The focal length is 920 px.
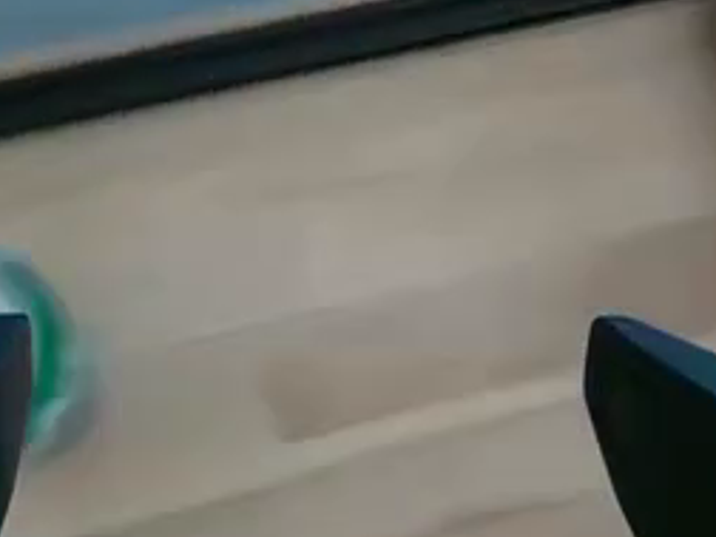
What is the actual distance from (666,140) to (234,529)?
0.24 metres

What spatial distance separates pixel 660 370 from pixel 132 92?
1.009ft

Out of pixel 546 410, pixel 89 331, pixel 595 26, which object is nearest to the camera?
pixel 89 331

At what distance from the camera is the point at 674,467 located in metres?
0.10

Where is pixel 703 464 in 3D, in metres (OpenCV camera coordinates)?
(0.031, 0.018, 0.092)

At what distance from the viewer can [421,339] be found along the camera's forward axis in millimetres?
379

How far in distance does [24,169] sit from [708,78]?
30.0 cm

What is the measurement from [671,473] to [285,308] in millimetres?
281

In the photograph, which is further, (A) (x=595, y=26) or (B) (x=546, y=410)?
(A) (x=595, y=26)

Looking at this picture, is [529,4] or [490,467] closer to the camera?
[490,467]

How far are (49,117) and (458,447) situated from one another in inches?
8.24

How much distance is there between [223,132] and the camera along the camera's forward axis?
380mm

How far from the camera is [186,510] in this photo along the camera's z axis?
34.9 cm

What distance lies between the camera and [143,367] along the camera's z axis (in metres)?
0.36

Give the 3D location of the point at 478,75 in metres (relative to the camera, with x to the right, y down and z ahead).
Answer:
(0.051, -0.084, 0.406)

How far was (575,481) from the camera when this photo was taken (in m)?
0.38

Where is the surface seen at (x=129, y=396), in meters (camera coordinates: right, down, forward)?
(-0.089, 0.049, 0.353)

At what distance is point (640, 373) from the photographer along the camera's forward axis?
0.10 metres

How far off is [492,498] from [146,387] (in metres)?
0.14

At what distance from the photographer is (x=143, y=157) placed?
37.2 centimetres

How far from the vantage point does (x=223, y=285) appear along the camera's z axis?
1.206ft

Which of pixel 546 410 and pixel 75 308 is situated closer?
pixel 75 308

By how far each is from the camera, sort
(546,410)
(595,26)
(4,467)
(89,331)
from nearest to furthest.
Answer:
(4,467) → (89,331) → (546,410) → (595,26)
